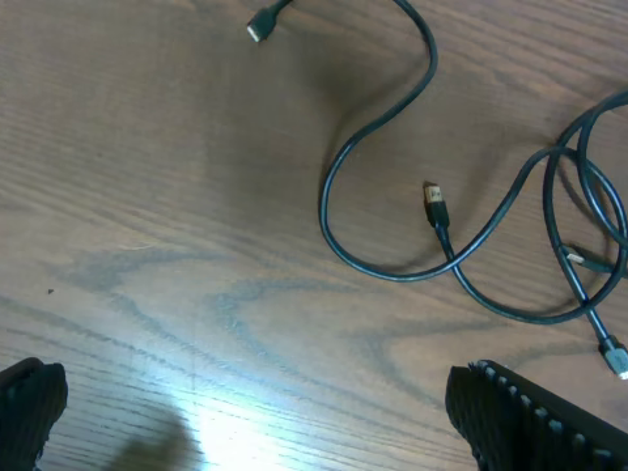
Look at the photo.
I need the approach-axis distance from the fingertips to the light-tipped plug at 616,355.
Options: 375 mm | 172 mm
172 mm
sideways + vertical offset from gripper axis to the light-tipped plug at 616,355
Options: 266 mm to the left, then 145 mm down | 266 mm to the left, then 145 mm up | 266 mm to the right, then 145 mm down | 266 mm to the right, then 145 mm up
266 mm to the right, then 145 mm down
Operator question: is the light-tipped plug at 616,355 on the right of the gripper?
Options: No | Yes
Yes
